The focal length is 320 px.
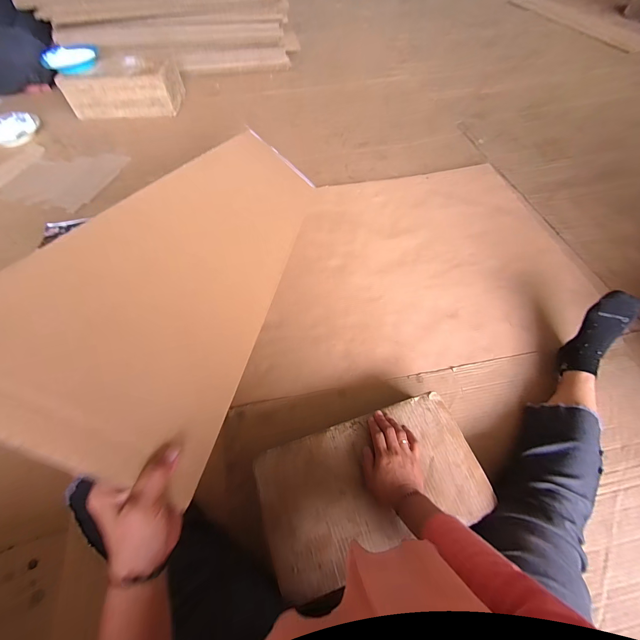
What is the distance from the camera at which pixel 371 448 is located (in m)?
0.554

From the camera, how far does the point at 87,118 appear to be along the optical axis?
1.263 m

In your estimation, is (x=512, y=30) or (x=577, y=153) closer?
(x=577, y=153)

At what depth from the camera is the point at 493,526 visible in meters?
0.499

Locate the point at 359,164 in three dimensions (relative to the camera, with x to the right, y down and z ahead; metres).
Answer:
(0.143, -0.565, 1.161)

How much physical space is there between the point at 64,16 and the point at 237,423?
1.712m

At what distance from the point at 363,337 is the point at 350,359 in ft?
0.225

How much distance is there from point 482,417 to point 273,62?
5.538 ft

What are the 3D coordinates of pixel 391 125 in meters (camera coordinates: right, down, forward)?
(0.291, -0.794, 1.305)

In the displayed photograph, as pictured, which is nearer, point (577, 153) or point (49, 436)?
point (49, 436)

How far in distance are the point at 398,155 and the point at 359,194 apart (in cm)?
29.9

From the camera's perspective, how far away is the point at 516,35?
163.5cm

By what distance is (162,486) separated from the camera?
0.288 metres

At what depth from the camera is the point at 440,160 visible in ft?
3.781

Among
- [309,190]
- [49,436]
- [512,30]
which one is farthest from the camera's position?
[512,30]

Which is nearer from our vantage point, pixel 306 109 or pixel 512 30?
pixel 306 109

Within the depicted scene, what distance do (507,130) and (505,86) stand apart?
0.291 m

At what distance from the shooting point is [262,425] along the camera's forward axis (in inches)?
25.49

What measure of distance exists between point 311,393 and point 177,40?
5.291 feet

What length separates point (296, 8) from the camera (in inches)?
73.91

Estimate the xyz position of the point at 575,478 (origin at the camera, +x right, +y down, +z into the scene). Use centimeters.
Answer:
(43.4, 26.9, 54.4)

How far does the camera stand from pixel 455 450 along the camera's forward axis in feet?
1.871

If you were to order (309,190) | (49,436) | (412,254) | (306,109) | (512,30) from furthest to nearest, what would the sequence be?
(512,30) > (306,109) > (309,190) > (412,254) > (49,436)
